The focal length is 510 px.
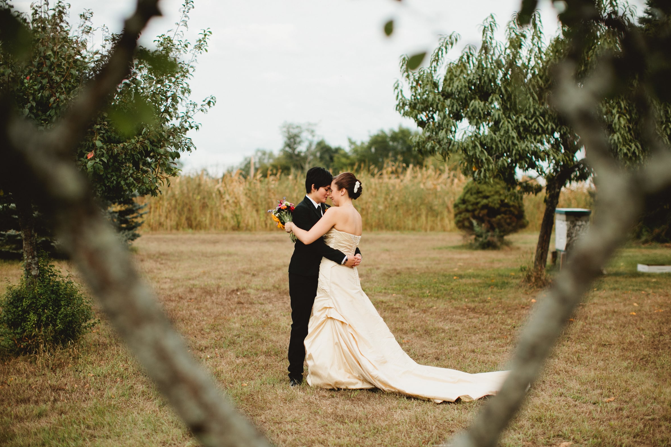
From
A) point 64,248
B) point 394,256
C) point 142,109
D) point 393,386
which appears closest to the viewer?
point 64,248

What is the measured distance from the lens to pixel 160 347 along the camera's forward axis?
2.23 ft

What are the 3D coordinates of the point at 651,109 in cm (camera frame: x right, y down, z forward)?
(66, -24, 107)

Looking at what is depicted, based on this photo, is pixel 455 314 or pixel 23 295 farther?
pixel 455 314

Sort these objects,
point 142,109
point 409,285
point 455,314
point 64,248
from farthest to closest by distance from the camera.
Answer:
1. point 409,285
2. point 455,314
3. point 142,109
4. point 64,248

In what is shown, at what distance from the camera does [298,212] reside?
5145 mm

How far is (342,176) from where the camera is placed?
5188mm

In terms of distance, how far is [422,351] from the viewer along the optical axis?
599 cm

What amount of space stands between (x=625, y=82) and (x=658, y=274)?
12007 millimetres

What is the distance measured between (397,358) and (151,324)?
4491 mm

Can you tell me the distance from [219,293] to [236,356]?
11.3ft

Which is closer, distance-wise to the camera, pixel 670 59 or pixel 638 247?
pixel 670 59

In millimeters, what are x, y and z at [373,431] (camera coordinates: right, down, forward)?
(296, 1613, 3976)

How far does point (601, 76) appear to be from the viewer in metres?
0.84

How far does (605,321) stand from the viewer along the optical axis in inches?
284

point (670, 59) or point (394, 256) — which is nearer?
point (670, 59)

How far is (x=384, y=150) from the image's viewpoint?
51.3 metres

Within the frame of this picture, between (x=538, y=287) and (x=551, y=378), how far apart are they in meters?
4.80

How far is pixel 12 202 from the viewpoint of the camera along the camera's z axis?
676 centimetres

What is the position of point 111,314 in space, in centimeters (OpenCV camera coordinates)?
(-28, 11, 64)

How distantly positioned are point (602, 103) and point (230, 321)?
258 inches

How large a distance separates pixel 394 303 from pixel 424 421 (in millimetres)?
4336

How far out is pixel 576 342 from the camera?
6.26m
